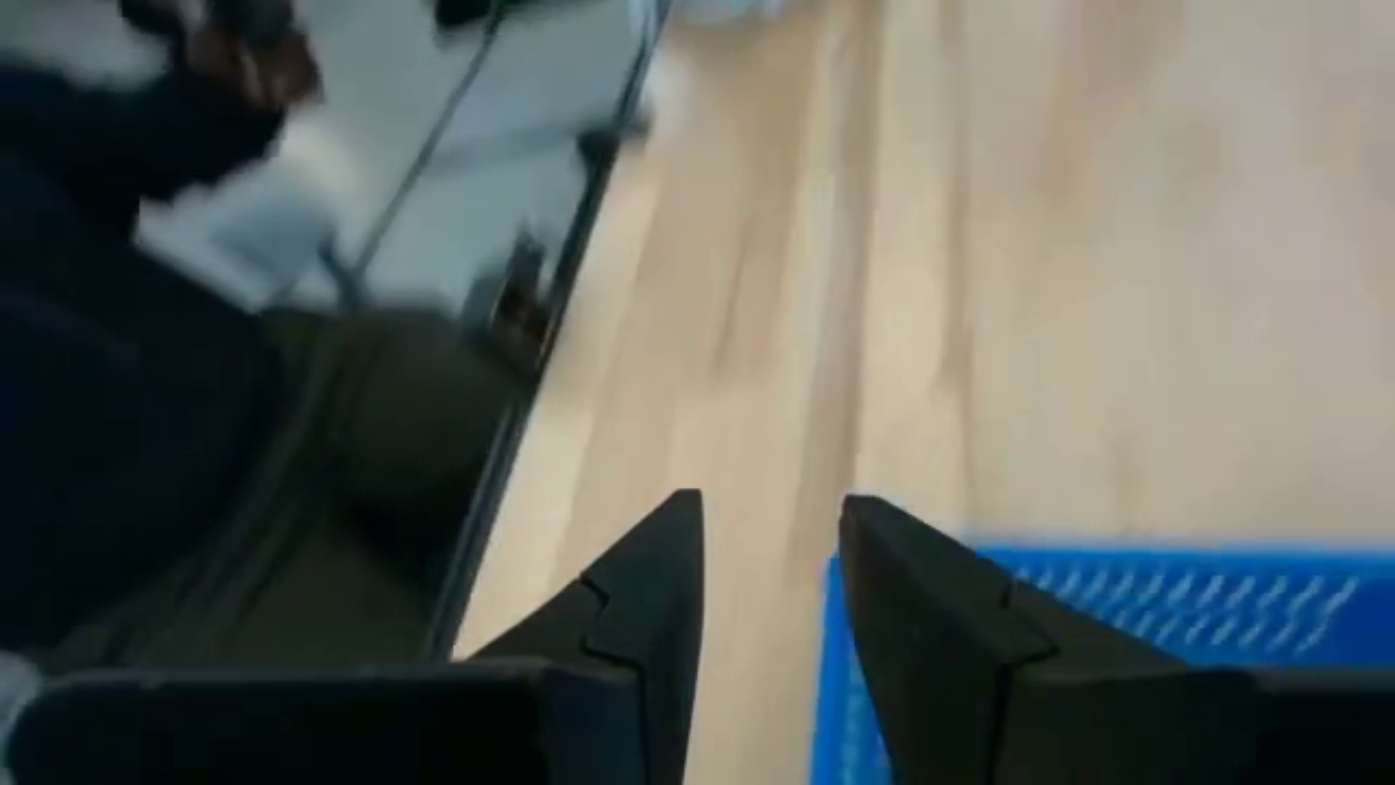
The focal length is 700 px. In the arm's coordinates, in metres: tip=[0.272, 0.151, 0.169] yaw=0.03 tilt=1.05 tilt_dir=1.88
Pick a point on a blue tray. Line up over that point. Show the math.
Blue tray: pixel (1232, 609)
Spot straight below the gripper: (953, 722)
Offset right in the picture ≈ 0.087 m
Offset up in the picture ≈ 0.018 m
Picture right, in the arm's axes = (cos(yaw), sin(yaw)) = (cos(0.03), sin(0.03)) = (1.000, 0.030)
Picture up, in the arm's axes = (-sin(yaw), cos(yaw)) = (-0.030, 1.000)
Move = offset right × picture right + offset up × picture up = 0.087 × (1.000, 0.030) + 0.018 × (-0.030, 1.000) = (0.086, 0.021) m
New position = tip + move = (0.272, 0.151) + (0.086, 0.021) = (0.358, 0.172) m
Length of the move = √(0.086² + 0.021²) = 0.089 m
Lined up to begin with (within 0.02 m)? 0.089 ≥ 0.02, so no
